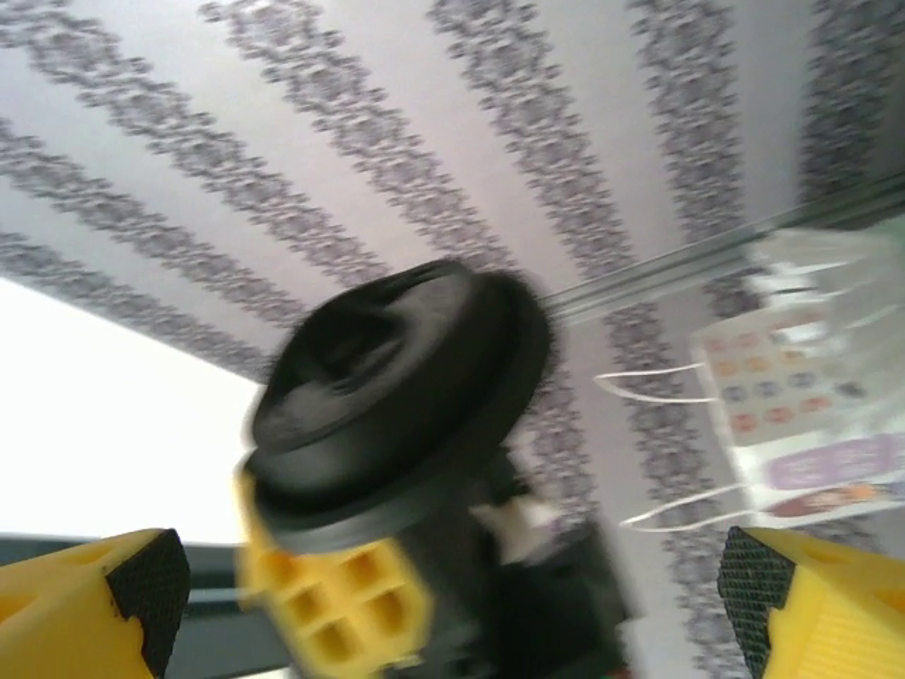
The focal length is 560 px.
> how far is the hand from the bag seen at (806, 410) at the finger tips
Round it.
39 cm.
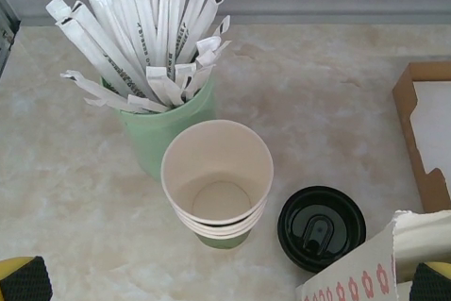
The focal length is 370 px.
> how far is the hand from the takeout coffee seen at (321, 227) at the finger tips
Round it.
33 cm.
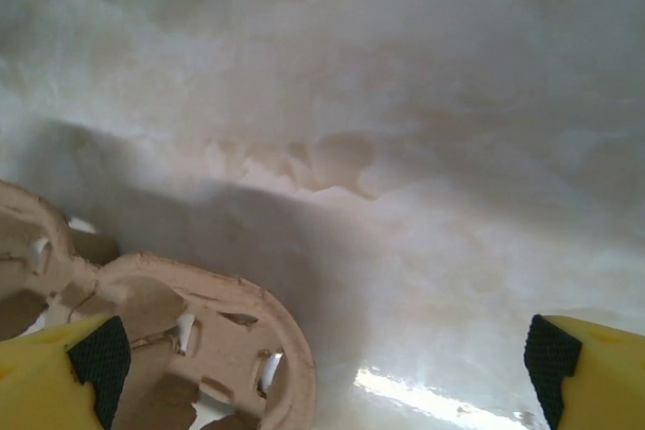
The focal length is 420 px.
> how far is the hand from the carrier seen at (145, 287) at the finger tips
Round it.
12 cm.
